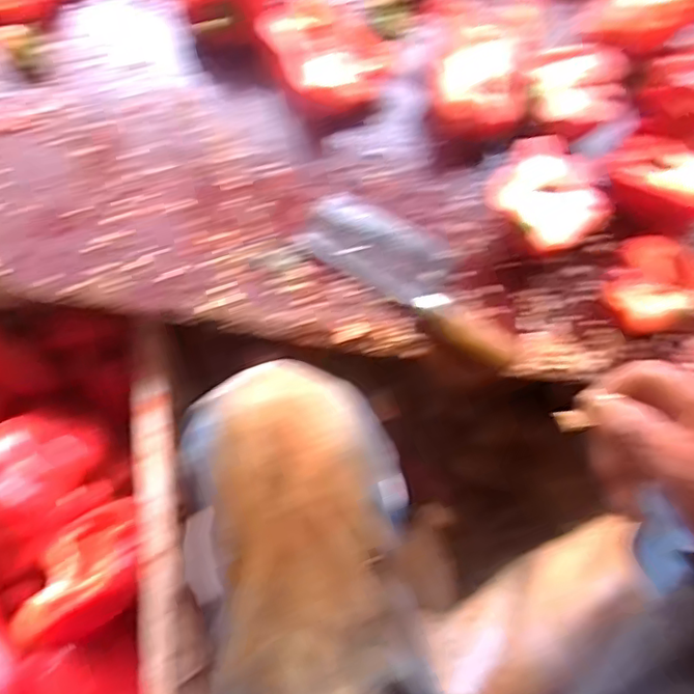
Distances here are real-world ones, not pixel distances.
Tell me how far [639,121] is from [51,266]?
554mm

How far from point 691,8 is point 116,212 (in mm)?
575

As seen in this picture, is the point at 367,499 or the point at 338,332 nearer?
the point at 367,499

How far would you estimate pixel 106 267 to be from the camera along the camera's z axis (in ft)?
1.805

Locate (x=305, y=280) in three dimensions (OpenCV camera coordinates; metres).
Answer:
(-0.037, -0.058, 0.549)

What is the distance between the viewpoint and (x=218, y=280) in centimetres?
55.9

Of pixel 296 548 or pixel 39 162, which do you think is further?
pixel 39 162

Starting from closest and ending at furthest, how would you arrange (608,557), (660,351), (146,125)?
(608,557), (660,351), (146,125)

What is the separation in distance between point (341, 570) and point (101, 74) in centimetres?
55.4

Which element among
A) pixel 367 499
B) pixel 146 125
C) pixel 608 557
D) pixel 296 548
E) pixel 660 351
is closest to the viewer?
pixel 296 548

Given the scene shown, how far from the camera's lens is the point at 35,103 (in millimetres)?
618

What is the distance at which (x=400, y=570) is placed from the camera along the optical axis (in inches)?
29.78

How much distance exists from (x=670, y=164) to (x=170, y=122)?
0.471 metres

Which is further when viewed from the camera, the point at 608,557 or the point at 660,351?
the point at 660,351

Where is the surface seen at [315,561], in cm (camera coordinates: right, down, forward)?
(-1.8, 12.1, 34.8)

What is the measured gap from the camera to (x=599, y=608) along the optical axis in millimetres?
472

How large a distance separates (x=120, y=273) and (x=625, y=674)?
19.85 inches

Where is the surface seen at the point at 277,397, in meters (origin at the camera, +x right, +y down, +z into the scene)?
(-0.041, 0.030, 0.365)

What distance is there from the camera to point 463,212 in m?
0.574

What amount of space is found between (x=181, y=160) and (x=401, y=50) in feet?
0.800

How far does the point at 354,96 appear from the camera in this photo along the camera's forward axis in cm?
59.5

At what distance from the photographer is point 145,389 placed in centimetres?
57.4

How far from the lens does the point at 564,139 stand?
591mm
